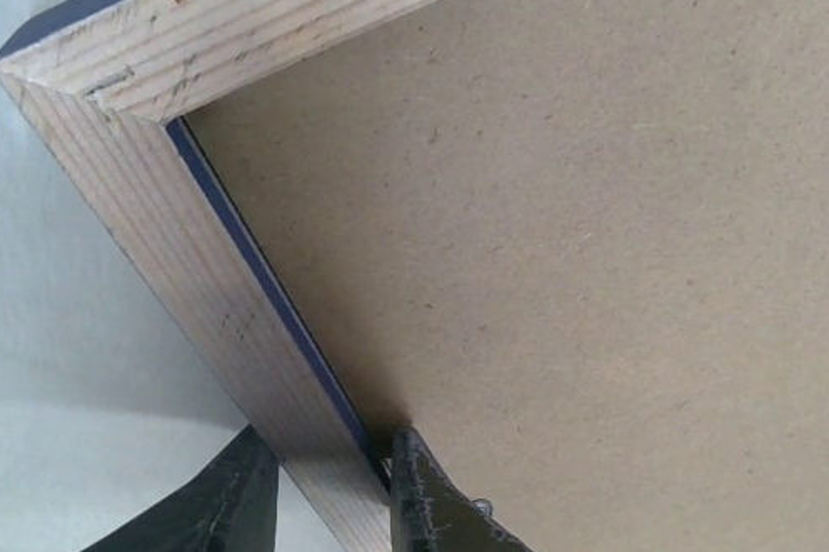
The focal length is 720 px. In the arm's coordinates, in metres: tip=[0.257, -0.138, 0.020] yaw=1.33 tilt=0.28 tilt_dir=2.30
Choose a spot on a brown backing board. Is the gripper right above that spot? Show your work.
Brown backing board: at (656, 199)
Where the gripper would land: (336, 439)
Error right in the picture ≈ 0.057 m
Error up in the picture ≈ 0.051 m
Picture right, in the arm's axes = (cos(yaw), sin(yaw)) = (cos(1.33), sin(1.33)) = (0.238, 0.971)
Picture up, in the arm's axes = (-sin(yaw), cos(yaw)) = (-0.971, 0.238)
Move = error right × picture right + error up × picture up = 0.057 × (0.238, 0.971) + 0.051 × (-0.971, 0.238) = (-0.036, 0.067) m
New position = tip + move = (0.257, -0.138) + (-0.036, 0.067) = (0.221, -0.071) m
Distance to move = √((-0.036)² + 0.067²) = 0.076 m
Lined up (within 0.02 m)? 0.076 ≥ 0.02, so no
